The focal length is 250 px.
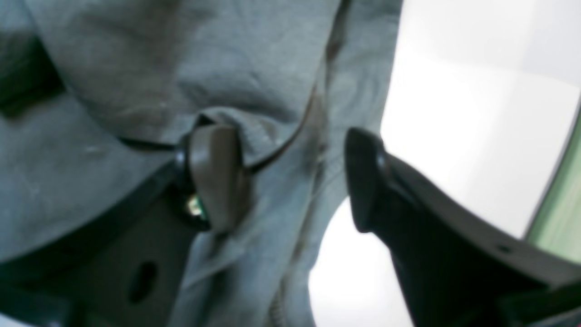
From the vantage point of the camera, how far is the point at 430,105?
0.555ft

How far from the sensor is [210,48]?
0.382ft

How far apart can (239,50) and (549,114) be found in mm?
265

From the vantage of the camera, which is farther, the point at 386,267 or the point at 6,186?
the point at 386,267

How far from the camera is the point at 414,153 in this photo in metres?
0.172

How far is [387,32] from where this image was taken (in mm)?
142

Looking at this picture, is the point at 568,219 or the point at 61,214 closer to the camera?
the point at 61,214

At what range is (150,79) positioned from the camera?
102 millimetres

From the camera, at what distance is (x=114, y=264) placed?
58 mm

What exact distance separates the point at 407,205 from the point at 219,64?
0.322ft

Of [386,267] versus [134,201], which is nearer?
[134,201]

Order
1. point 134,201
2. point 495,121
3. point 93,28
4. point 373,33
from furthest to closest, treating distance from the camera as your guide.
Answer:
point 495,121 > point 373,33 > point 93,28 > point 134,201

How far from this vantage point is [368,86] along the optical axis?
0.474 ft

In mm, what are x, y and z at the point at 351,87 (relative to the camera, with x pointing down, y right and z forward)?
(-44, 35, 144)

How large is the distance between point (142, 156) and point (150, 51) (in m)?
0.045

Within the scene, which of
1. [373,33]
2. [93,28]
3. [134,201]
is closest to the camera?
[134,201]

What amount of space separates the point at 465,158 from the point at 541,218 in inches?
4.85

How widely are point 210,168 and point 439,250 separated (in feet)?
0.228

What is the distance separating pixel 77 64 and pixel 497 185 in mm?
286

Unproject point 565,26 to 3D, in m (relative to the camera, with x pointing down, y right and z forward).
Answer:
(-0.113, 0.227, 0.200)

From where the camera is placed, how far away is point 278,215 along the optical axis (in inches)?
5.25

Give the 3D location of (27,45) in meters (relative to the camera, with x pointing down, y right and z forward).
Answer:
(-0.048, -0.107, 0.099)

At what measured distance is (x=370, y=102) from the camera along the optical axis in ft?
0.478
